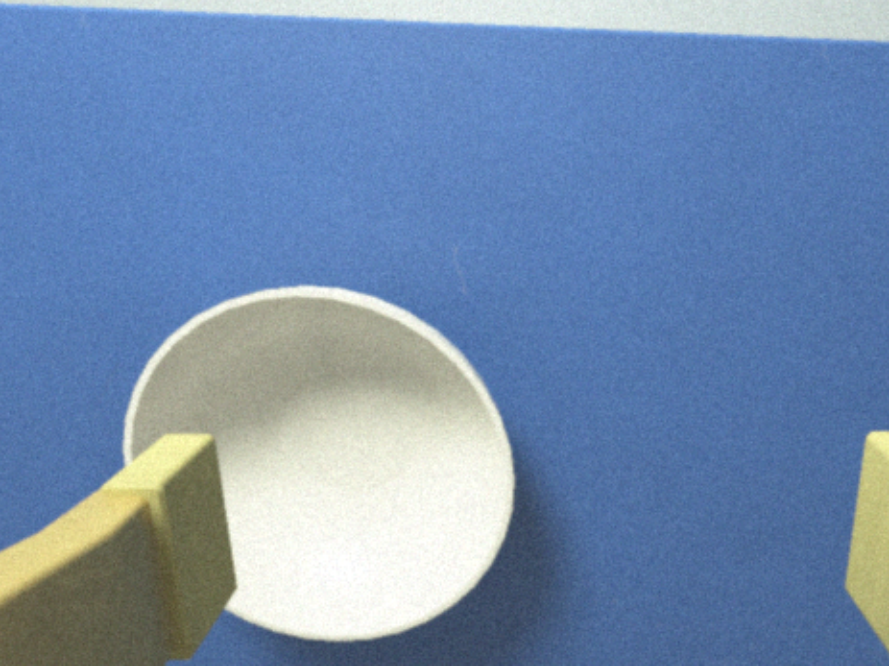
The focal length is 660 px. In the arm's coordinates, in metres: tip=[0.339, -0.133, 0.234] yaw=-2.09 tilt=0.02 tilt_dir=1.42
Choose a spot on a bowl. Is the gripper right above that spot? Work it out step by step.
Bowl: at (336, 457)
Going straight down, the gripper lands at: (546, 248)
Offset right in the picture ≈ -0.109 m
Offset up in the picture ≈ -0.108 m
Picture right, in the arm's axes = (cos(yaw), sin(yaw)) = (cos(-2.09), sin(-2.09)) = (-0.496, -0.868)
Picture up, in the arm's axes = (-sin(yaw), cos(yaw)) = (0.868, -0.496)
Move = offset right × picture right + offset up × picture up = -0.109 × (-0.496, -0.868) + (-0.108) × (0.868, -0.496) = (-0.040, 0.148) m
Goal = tip + move = (0.339, -0.133) + (-0.040, 0.148) = (0.299, 0.015) m
Length of the move = √((-0.040)² + 0.148²) = 0.153 m
Lined up (within 0.02 m)? 0.153 ≥ 0.02, so no
